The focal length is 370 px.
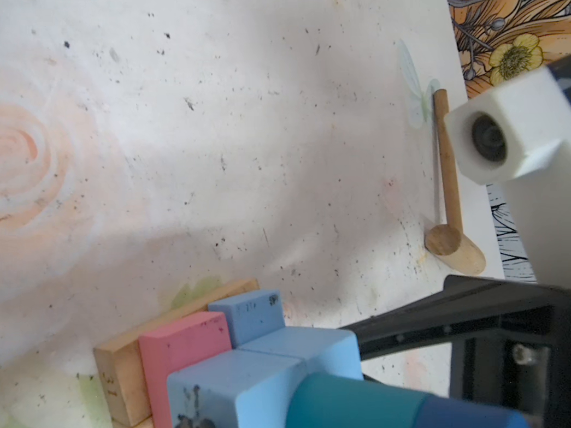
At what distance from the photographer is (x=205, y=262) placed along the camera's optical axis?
0.16 m

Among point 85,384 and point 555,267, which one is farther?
point 555,267

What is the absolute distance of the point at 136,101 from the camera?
0.15 meters

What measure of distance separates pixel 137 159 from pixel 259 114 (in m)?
0.09

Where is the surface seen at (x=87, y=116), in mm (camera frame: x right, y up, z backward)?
(-75, 35, -128)

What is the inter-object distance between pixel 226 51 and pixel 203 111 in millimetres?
41

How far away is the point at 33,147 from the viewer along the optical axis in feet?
0.36

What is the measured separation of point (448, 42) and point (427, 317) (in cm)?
46.8

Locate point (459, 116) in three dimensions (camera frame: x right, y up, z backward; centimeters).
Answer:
(6.6, 3.6, -17.0)

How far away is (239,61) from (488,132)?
118mm

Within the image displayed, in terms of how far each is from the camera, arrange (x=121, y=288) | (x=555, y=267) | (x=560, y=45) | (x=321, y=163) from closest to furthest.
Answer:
(x=121, y=288) < (x=555, y=267) < (x=321, y=163) < (x=560, y=45)

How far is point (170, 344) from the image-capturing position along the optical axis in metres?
0.11

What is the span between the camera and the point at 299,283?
21.4 centimetres

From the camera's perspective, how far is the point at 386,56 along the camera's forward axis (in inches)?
14.40

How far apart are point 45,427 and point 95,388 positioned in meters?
0.02

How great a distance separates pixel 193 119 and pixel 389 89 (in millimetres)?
236

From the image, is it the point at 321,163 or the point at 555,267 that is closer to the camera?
the point at 555,267

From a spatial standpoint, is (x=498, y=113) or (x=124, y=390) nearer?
(x=124, y=390)

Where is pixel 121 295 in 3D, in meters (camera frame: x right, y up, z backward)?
(-0.061, -0.028, -0.127)

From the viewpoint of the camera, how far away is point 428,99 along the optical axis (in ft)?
1.43

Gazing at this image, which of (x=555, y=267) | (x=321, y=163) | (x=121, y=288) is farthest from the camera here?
(x=321, y=163)

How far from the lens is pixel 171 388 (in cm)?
10.4

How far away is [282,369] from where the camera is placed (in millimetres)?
102
